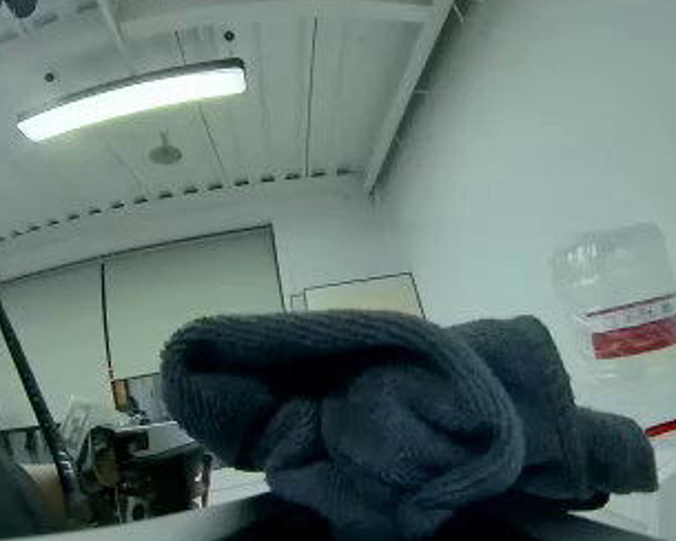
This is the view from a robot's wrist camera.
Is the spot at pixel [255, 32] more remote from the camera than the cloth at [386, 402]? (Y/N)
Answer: Y
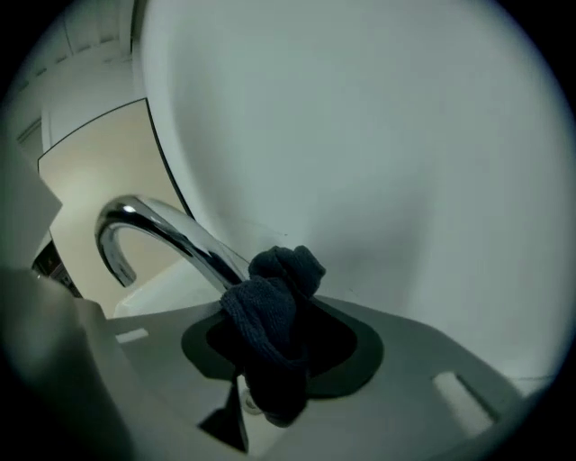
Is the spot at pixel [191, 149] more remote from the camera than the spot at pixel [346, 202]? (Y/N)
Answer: Y
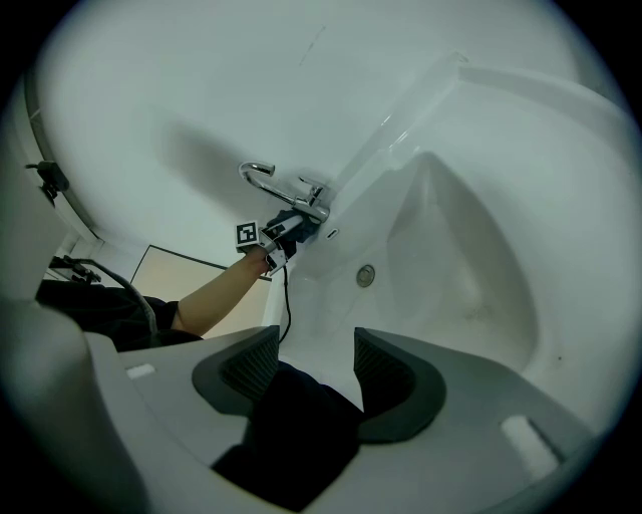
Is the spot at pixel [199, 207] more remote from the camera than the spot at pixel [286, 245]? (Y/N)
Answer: Y
